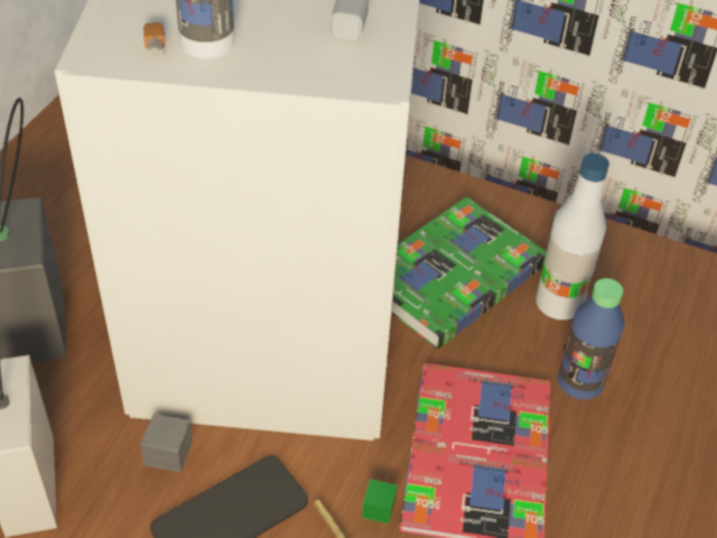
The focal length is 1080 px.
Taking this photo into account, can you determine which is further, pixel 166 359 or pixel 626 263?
pixel 626 263

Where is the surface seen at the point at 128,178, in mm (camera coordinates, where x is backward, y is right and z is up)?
(-944, -199, 78)

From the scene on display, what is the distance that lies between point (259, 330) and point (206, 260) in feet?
0.34

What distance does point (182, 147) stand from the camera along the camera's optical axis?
912 millimetres

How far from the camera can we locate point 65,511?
1.13 metres

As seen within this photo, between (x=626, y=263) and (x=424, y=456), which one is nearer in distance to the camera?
(x=424, y=456)

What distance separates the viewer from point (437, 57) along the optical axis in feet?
5.17

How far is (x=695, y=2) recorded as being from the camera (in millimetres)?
1352

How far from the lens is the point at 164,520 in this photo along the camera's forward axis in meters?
1.11

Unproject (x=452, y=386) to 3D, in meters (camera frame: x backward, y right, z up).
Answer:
(-1.240, 0.107, -0.134)

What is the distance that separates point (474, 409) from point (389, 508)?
6.78 inches

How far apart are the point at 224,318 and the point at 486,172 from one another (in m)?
0.72

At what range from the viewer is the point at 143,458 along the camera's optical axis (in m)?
1.16

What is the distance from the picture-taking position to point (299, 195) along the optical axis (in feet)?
3.08

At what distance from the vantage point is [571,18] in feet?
4.72

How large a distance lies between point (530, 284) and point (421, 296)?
15.1cm
